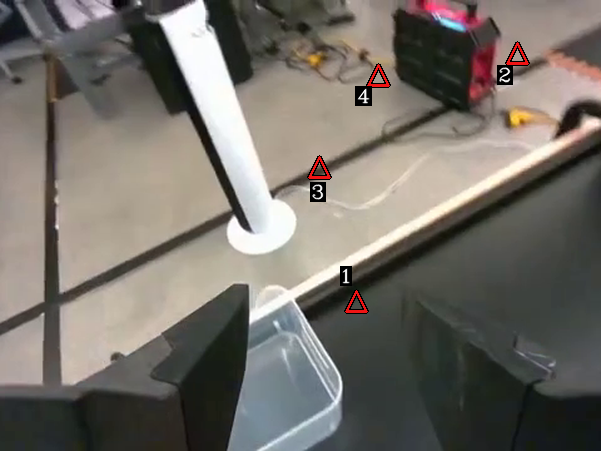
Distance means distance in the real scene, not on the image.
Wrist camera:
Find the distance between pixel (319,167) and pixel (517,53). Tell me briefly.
The distance of pixel (319,167) from pixel (517,53) is about 131 cm.
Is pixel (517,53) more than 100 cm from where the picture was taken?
Yes
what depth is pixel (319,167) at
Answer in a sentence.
Seen from the camera, pixel (319,167) lies at a depth of 195 cm.
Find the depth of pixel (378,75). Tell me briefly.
The camera is separated from pixel (378,75) by 238 cm.
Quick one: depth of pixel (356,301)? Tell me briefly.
Pixel (356,301) has a depth from the camera of 48 cm.
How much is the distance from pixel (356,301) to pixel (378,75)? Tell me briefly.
The distance separating pixel (356,301) and pixel (378,75) is roughly 217 cm.
